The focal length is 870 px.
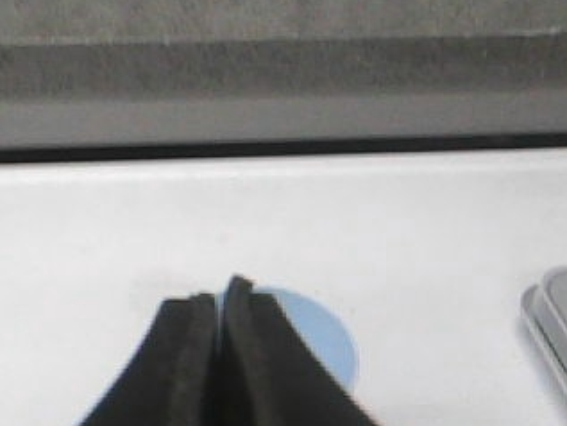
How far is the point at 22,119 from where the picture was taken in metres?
0.551

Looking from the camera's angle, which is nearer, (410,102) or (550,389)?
(550,389)

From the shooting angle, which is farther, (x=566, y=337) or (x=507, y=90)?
(x=507, y=90)

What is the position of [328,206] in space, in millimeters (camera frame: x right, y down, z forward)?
(28, -4, 560)

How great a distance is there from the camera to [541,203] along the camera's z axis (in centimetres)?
57.9

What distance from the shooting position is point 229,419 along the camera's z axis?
0.106 meters

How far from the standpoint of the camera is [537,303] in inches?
18.03

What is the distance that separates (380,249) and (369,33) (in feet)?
0.445

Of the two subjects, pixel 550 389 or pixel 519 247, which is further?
pixel 519 247

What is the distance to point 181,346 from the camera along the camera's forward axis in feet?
0.350

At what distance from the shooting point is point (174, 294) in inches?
19.13

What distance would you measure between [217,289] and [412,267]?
115mm

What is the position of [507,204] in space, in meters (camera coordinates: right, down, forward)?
(0.142, -0.006, 0.576)

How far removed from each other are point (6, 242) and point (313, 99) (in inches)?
8.52

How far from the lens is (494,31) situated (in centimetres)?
56.2

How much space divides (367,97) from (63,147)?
0.204 m

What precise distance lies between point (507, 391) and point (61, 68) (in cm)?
31.2

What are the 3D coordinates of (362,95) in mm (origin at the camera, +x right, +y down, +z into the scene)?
(52, -77, 579)

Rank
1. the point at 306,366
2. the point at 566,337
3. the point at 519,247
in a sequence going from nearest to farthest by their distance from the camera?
the point at 306,366, the point at 566,337, the point at 519,247

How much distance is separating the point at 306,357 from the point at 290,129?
497 millimetres

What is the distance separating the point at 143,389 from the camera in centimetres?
9.4

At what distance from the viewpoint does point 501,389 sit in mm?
452

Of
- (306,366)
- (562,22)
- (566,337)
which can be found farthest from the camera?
(562,22)
